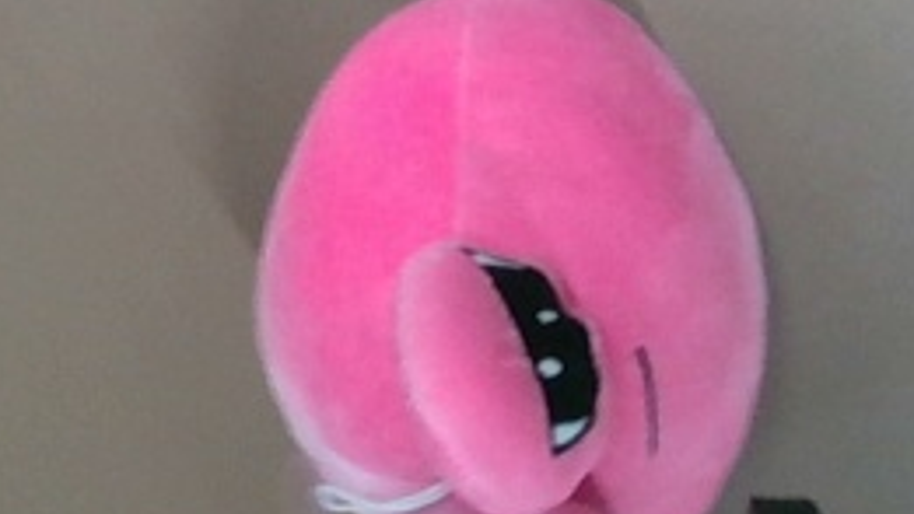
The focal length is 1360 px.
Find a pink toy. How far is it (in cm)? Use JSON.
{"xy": [509, 277], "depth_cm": 31.5}
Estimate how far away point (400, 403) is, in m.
0.34
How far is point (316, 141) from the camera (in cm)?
38.4
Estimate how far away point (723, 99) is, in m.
0.44
